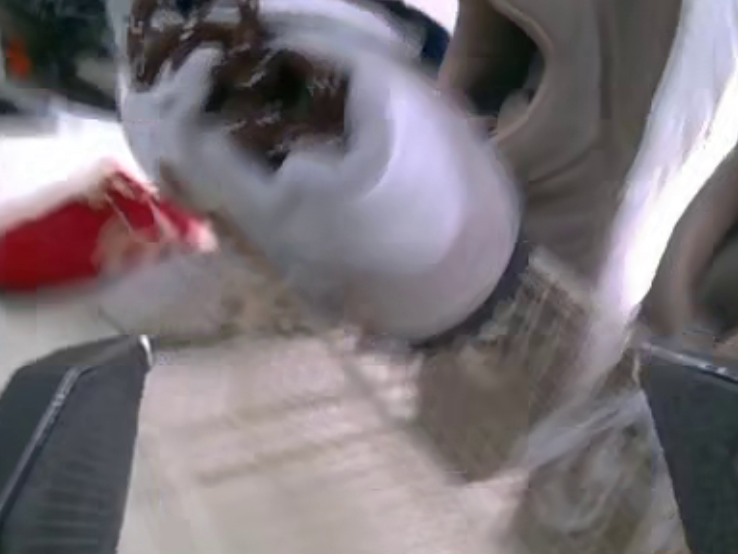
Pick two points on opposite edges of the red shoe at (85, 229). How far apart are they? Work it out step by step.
Physical size ≈ 5.9 cm
Opposite edges: (75, 196), (100, 277)
Size in the image = sqrt((100 - 75)^2 + (277 - 196)^2) = 85 px
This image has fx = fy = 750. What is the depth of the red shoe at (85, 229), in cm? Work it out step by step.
Depth = focal length * physical size / size in the image = 750 * 5.9 / 85 = 52.1 cm
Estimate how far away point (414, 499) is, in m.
0.414
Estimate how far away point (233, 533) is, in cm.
38.6
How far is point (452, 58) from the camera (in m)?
0.281
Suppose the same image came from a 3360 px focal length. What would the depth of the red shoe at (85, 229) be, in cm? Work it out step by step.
Depth = focal length * physical size / size in the image = 3360 * 5.9 / 85 = 233.2 cm
